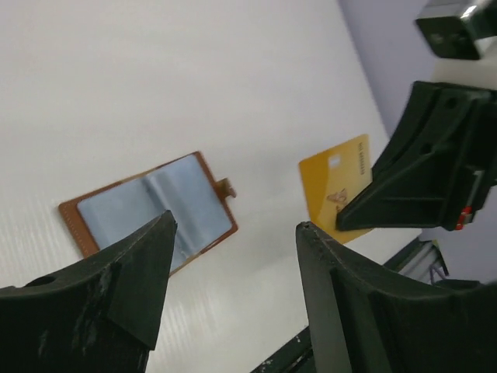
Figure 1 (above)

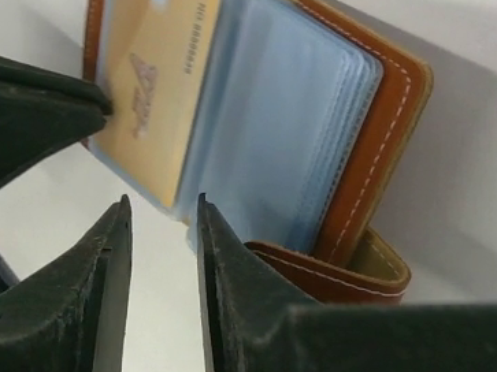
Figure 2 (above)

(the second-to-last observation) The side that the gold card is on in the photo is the right.
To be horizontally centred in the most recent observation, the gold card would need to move right.
